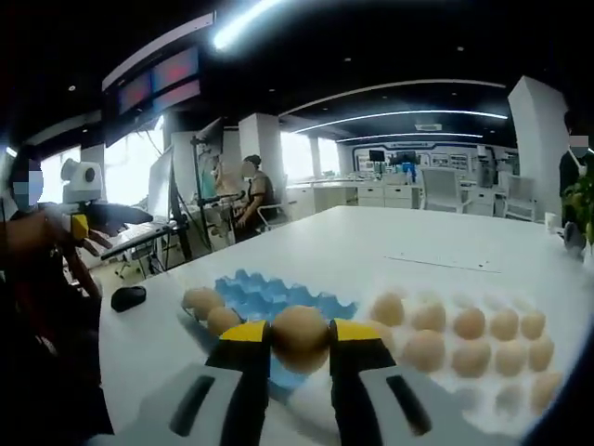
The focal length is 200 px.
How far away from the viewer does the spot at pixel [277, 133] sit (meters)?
4.34
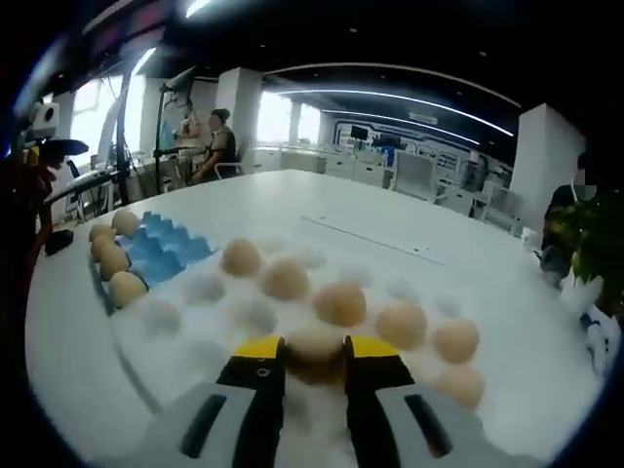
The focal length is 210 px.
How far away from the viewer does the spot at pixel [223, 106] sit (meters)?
3.29
